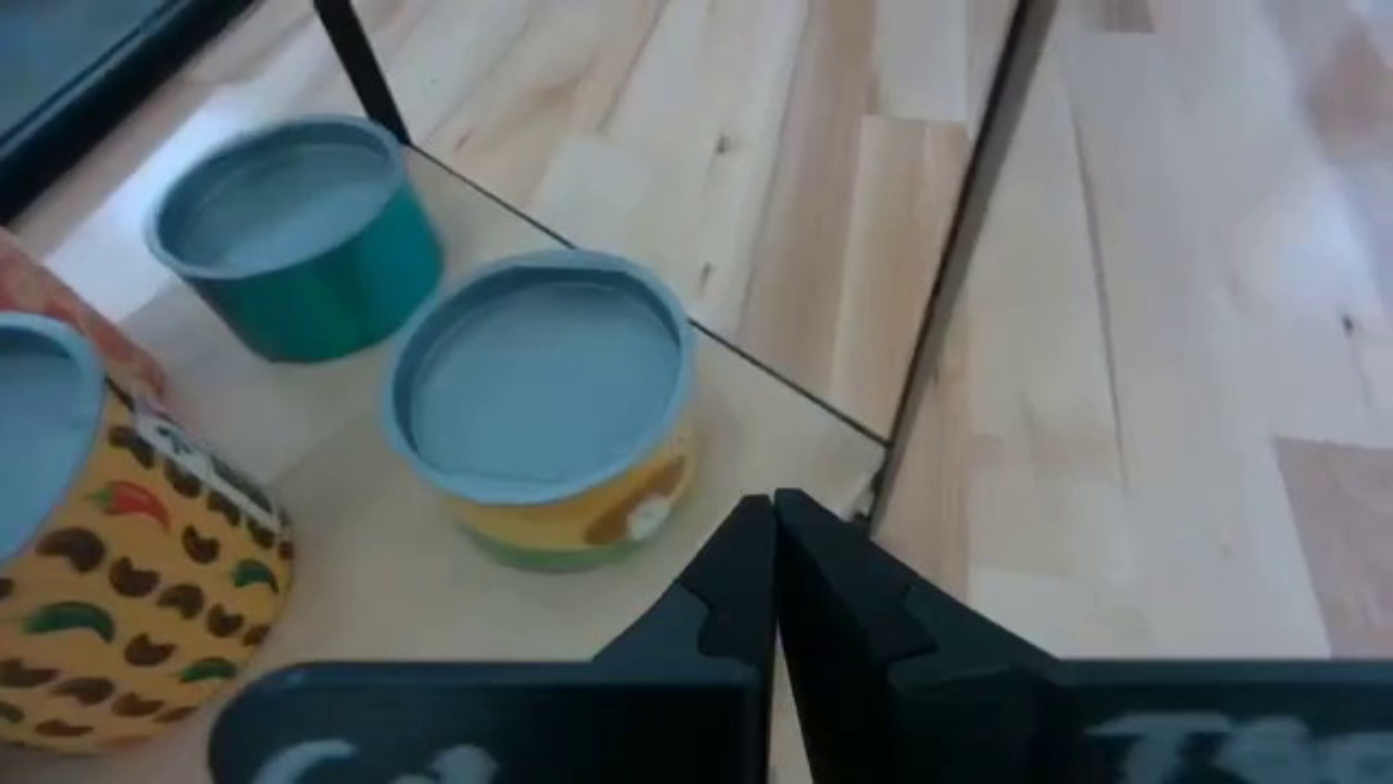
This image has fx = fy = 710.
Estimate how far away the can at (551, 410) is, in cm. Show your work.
True size ≈ 6.2 cm
Edges: (386, 410), (686, 410)
Size in pixels = 686 - 386 = 300 px
Depth = focal length × true size / size in pixels = 710 × 6.2 / 300 = 14.7 cm
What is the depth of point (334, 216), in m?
0.191
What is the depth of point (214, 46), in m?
0.383
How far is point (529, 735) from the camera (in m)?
0.036
